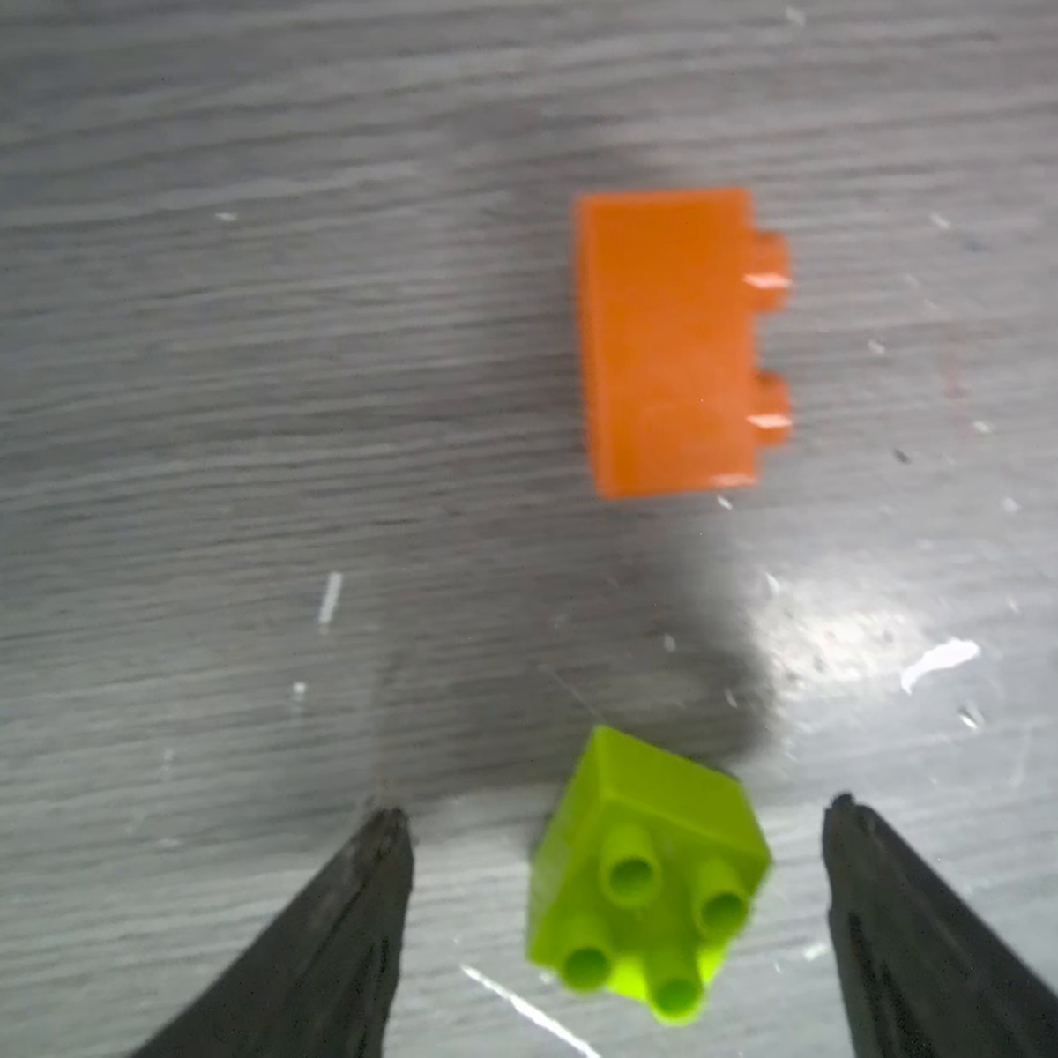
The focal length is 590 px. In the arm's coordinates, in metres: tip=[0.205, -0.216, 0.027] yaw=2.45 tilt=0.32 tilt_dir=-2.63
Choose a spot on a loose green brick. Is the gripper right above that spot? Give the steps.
Loose green brick: pixel (643, 881)
Where the gripper would land: (611, 845)
Gap right in the image ≈ 0.003 m
Gap up in the image ≈ 0.006 m (measured parallel to the ground, though from here the point appears below the landing spot)
Image right, in the arm's axes = (cos(yaw), sin(yaw)) = (cos(2.45), sin(2.45)) = (-0.770, 0.638)
Image up, in the arm's axes = (-sin(yaw), cos(yaw)) = (-0.638, -0.770)
Move = gap right × image right + gap up × image up = 0.003 × (-0.770, 0.638) + 0.006 × (-0.638, -0.770) = (-0.006, -0.003) m
New position = tip + move = (0.205, -0.216) + (-0.006, -0.003) = (0.199, -0.219) m
Distance to move = √((-0.006)² + (-0.003)²) = 0.007 m
Lined up (within 0.02 m)? 0.007 < 0.02, so yes
